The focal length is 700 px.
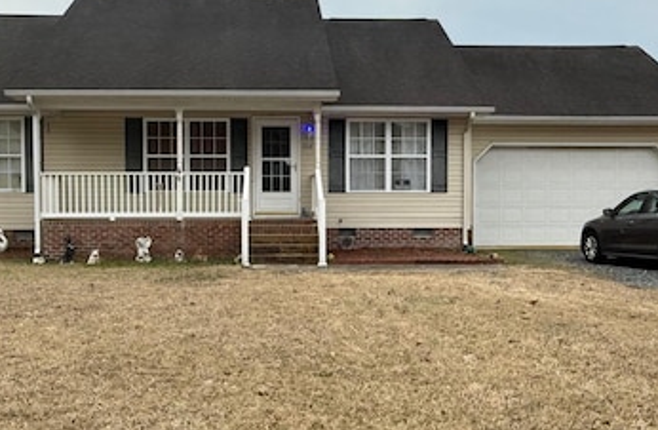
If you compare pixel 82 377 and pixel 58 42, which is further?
pixel 58 42

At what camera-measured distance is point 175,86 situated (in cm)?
1214

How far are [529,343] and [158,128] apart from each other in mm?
9363

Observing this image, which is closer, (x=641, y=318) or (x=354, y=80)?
(x=641, y=318)

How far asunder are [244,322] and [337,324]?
933 mm

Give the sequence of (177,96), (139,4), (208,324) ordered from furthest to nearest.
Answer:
(139,4) > (177,96) > (208,324)

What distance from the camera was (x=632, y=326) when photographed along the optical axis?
280 inches

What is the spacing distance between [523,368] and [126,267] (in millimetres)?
7565

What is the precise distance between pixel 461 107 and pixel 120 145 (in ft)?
21.9

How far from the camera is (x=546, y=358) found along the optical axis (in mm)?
5874

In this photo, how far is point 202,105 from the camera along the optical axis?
12383mm

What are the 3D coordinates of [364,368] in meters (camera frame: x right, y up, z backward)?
(0.27, -1.18, -5.57)

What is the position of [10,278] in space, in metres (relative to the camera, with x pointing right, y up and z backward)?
(-4.61, -0.91, -10.13)

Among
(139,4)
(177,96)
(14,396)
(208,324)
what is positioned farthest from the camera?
(139,4)

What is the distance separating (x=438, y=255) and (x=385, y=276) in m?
2.52

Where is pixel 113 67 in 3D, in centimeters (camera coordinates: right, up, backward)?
(-396, 271, -1260)

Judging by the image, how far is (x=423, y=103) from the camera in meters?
13.5

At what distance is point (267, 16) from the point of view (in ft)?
48.9

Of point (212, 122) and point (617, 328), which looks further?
point (212, 122)

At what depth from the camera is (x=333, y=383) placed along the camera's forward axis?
518 cm

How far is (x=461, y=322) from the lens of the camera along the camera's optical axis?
7244 mm

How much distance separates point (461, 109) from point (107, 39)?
708 cm

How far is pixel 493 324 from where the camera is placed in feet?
23.5
